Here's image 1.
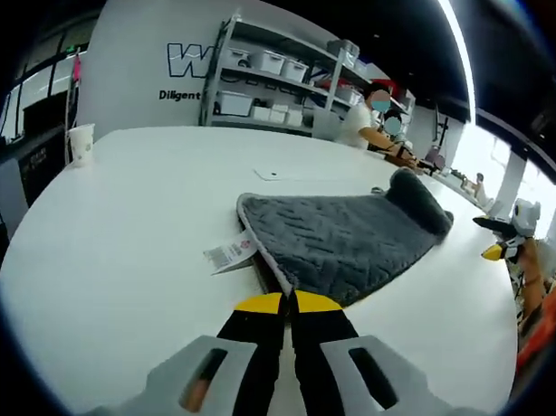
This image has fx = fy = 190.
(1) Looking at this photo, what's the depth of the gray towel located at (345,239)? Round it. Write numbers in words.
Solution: Twenty-one centimetres
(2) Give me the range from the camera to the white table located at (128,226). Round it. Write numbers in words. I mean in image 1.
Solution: Sixteen centimetres
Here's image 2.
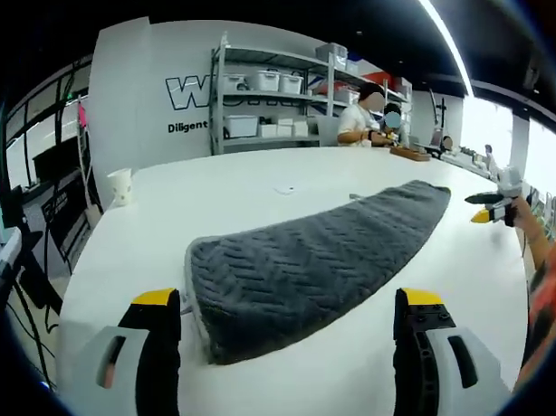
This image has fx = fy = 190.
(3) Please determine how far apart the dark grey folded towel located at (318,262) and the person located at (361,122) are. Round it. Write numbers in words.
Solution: One hundred sixty-seven centimetres
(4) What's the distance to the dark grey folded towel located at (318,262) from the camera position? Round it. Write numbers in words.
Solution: Twenty-two centimetres
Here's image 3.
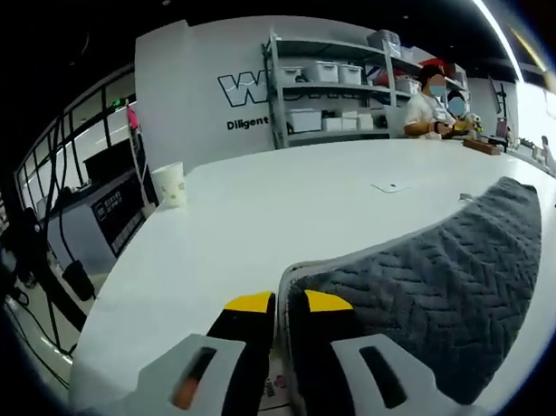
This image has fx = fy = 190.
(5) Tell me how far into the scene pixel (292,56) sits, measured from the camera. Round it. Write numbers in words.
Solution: One hundred ninety-seven centimetres
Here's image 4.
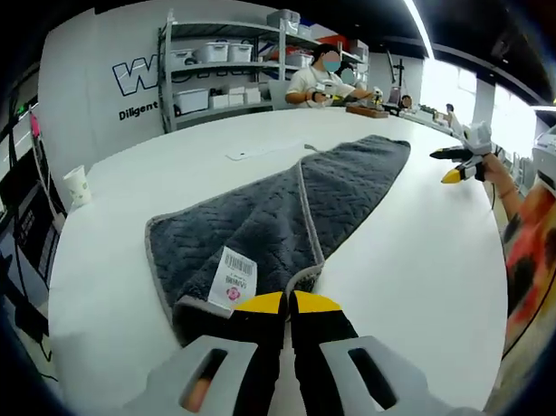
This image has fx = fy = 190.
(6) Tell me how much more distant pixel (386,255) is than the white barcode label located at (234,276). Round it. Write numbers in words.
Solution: Four centimetres
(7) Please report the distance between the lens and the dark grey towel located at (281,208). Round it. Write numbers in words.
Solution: Twenty-three centimetres
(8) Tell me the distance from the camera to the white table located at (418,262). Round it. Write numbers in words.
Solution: Seventeen centimetres
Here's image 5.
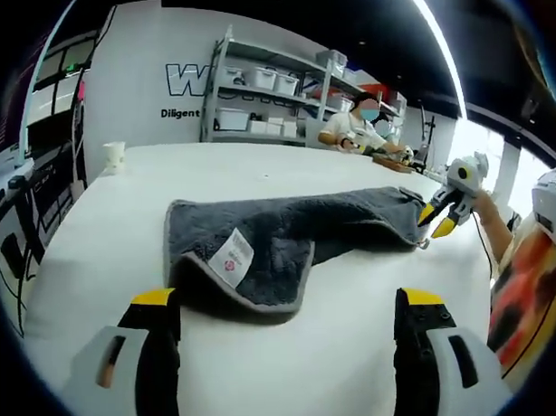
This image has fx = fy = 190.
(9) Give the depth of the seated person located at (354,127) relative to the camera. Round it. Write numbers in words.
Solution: One hundred fifty-seven centimetres
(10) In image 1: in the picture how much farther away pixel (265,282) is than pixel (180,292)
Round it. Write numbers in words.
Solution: Three centimetres
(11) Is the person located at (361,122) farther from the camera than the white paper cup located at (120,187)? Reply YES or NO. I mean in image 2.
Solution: YES
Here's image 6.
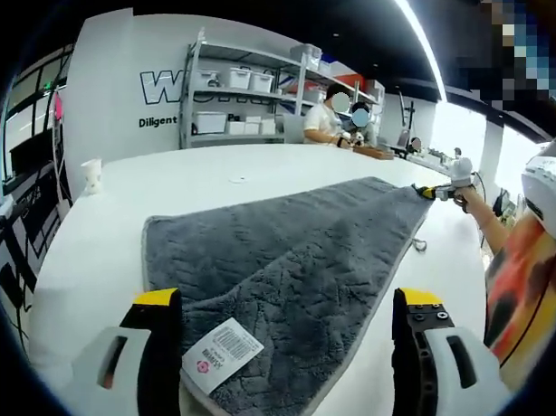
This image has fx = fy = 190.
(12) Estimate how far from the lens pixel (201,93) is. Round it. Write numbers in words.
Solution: Two hundred six centimetres
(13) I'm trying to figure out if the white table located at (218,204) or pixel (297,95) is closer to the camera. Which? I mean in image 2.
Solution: The white table located at (218,204)
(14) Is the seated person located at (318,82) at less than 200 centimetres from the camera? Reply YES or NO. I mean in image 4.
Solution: YES
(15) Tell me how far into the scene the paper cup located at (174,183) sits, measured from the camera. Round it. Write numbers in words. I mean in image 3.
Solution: Thirty-five centimetres
